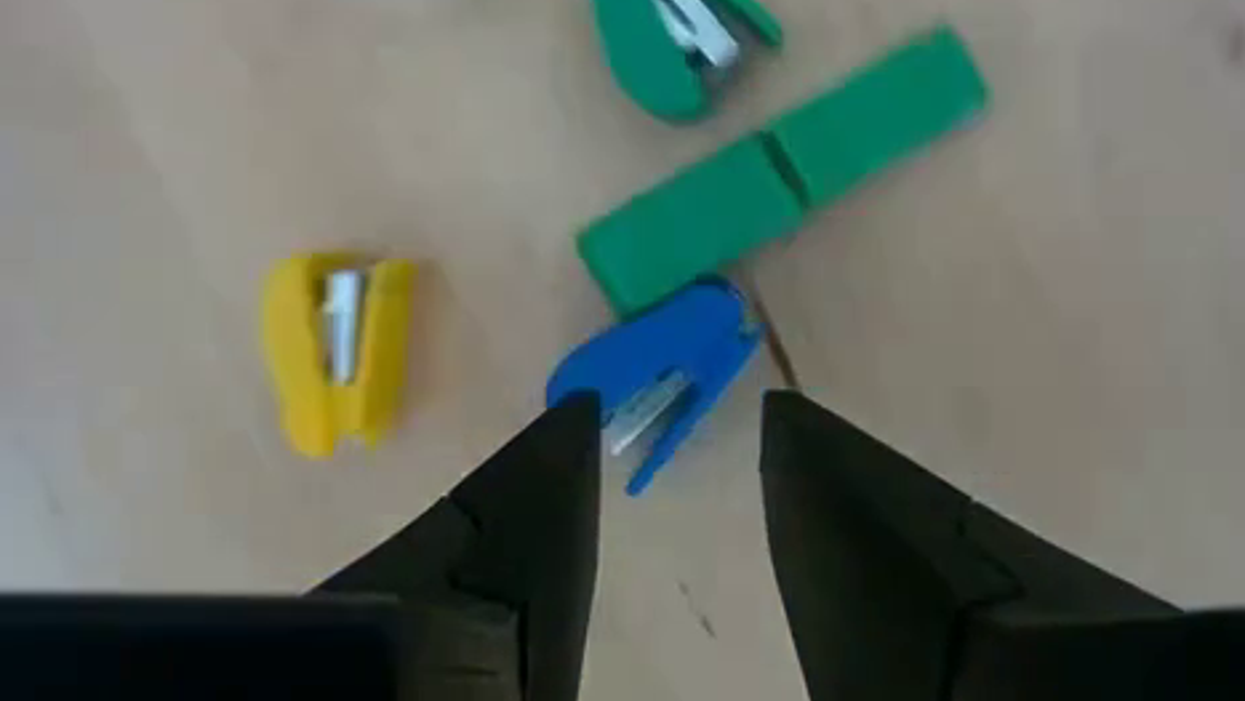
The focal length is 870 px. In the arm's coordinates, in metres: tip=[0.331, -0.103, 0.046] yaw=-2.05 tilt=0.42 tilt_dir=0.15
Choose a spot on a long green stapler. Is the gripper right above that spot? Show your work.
Long green stapler: at (779, 171)
Where the gripper would land: (722, 382)
Gap right in the image ≈ 0.010 m
Gap up in the image ≈ 0.038 m
Image right, in the arm's axes = (cos(yaw), sin(yaw)) = (cos(-2.05), sin(-2.05)) = (-0.461, -0.887)
Image up, in the arm's axes = (-sin(yaw), cos(yaw)) = (0.887, -0.461)
Move = gap right · image right + gap up · image up = 0.010 · (-0.461, -0.887) + 0.038 · (0.887, -0.461) = (0.029, -0.026) m
Target = tip + move = (0.331, -0.103) + (0.029, -0.026) = (0.360, -0.129) m
Distance to move = √(0.029² + (-0.026)²) = 0.039 m
Lined up (within 0.02 m)? 0.039 ≥ 0.02, so no
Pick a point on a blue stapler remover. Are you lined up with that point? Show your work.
Blue stapler remover: at (657, 377)
Where the gripper would land: (722, 382)
Gap right in the image ≈ -0.011 m
Gap up in the image ≈ 0.001 m
Image right, in the arm's axes = (cos(yaw), sin(yaw)) = (cos(-2.05), sin(-2.05)) = (-0.461, -0.887)
Image up, in the arm's axes = (-sin(yaw), cos(yaw)) = (0.887, -0.461)
Move = gap right · image right + gap up · image up = -0.011 · (-0.461, -0.887) + 0.001 · (0.887, -0.461) = (0.006, 0.009) m
Target = tip + move = (0.331, -0.103) + (0.006, 0.009) = (0.337, -0.094) m
Distance to move = √(0.006² + 0.009²) = 0.011 m
Lined up (within 0.02 m)? 0.011 < 0.02, so yes
